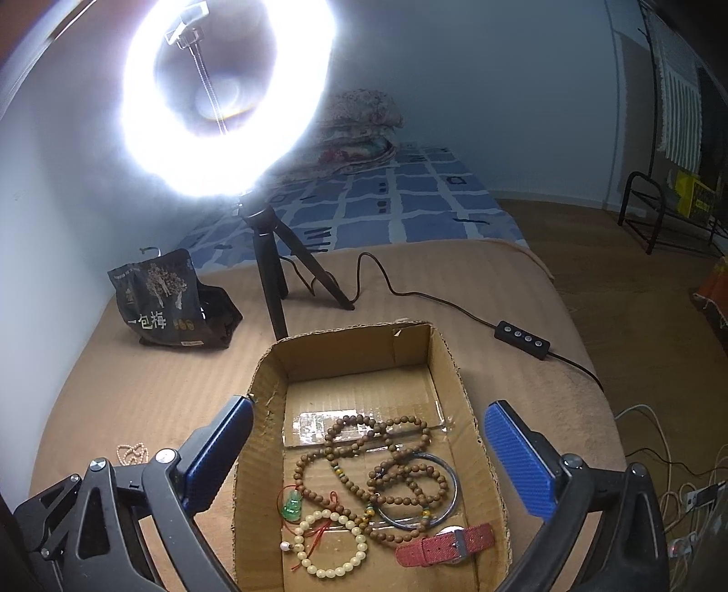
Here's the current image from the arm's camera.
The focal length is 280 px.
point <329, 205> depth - 73.1 cm
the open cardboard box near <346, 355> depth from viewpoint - 28.2 cm
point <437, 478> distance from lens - 20.4 cm
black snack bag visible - True
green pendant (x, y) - <292, 503>
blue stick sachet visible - False
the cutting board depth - Cutting board not visible
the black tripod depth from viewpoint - 30.5 cm
